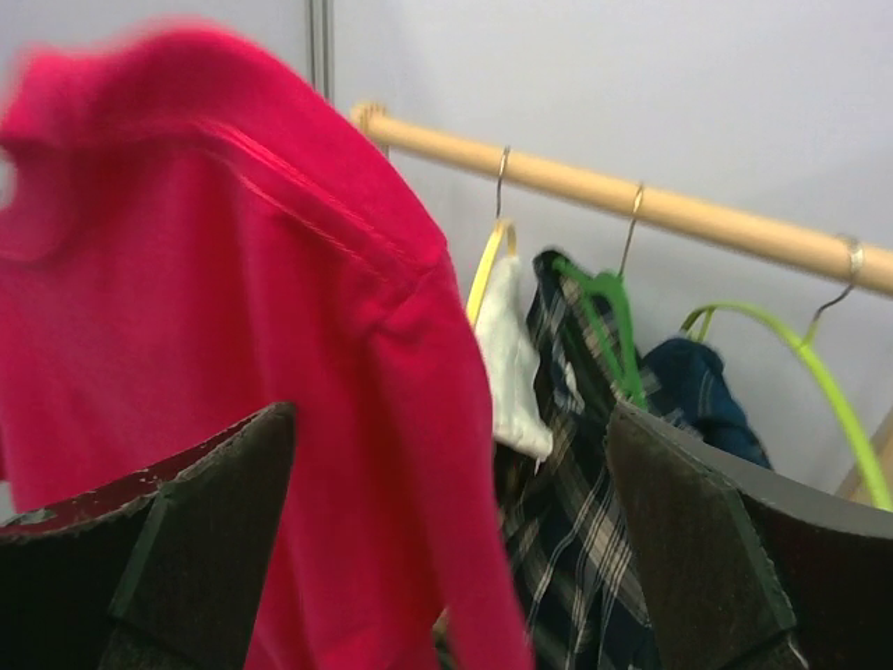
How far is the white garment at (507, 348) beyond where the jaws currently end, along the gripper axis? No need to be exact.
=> In the pointing direction, the distance still to close between the jaws and the white garment at (507, 348) is 261 mm.
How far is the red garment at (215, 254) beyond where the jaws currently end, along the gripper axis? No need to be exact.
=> In the pointing direction, the distance still to close between the jaws and the red garment at (215, 254) is 42 mm.
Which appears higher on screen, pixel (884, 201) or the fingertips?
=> Pixel (884, 201) is higher in the image.
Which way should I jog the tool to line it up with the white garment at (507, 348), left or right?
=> In the photo, the white garment at (507, 348) is found to the right of the gripper.
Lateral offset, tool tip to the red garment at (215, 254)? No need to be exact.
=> Measured sideways from the fingers, the position of the red garment at (215, 254) is 68 mm left.
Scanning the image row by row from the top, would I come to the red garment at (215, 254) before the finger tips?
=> Yes.
